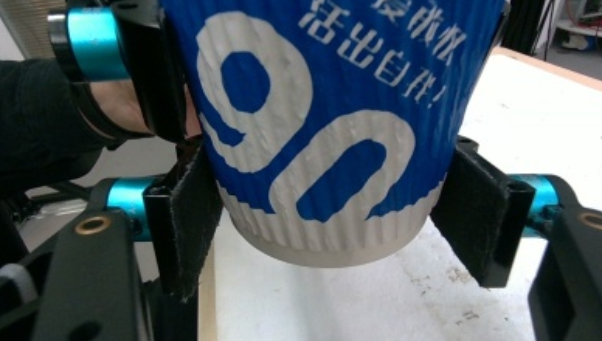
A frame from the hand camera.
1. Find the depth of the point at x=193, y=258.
Looks like 8.4 cm.
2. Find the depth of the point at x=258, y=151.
Looks like 7.0 cm.
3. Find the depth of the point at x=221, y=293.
Looks like 25.1 cm.
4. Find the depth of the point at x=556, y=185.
Looks like 8.2 cm.
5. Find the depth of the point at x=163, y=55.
Looks like 7.7 cm.
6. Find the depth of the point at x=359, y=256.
Looks like 8.4 cm.
